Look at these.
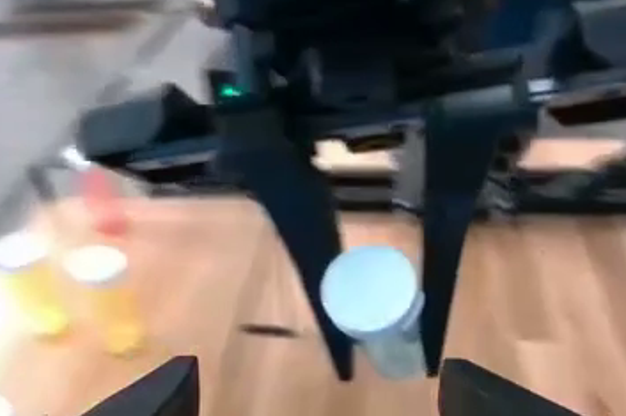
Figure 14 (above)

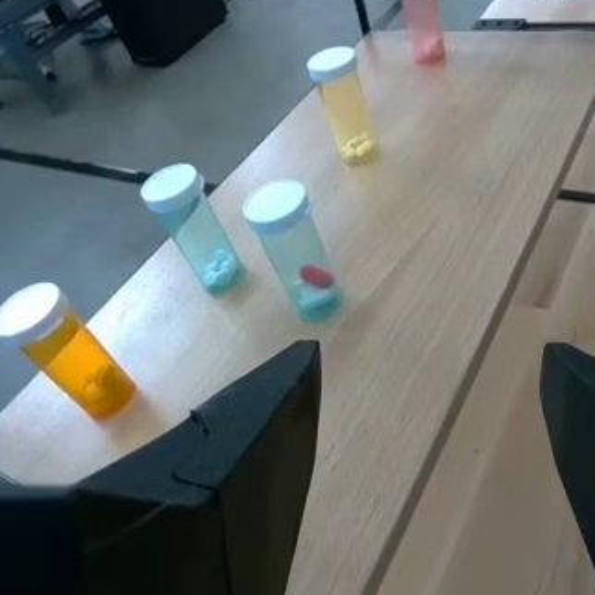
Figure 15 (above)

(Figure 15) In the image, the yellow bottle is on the left.
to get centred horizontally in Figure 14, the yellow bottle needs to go right.
